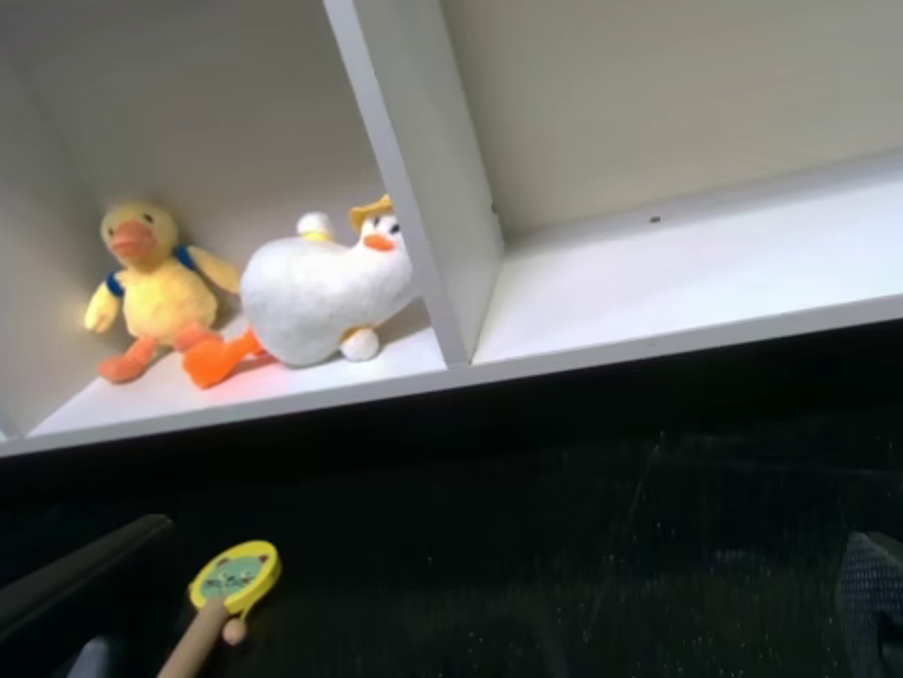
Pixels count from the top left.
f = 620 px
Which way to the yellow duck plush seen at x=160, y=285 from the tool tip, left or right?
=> Left for the yellow duck plush seen at x=160, y=285.
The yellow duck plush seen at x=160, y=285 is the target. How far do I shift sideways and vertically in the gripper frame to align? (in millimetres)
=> The gripper should go 238 millimeters to the left and 102 millimeters down.
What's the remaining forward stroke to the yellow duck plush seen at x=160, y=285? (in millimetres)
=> 340 millimeters from the fingertips.
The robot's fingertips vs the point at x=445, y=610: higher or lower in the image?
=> In the image, the robot's fingertips appear higher than the point at x=445, y=610.
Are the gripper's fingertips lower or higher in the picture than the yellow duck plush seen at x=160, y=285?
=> The gripper's fingertips are lower in the picture.
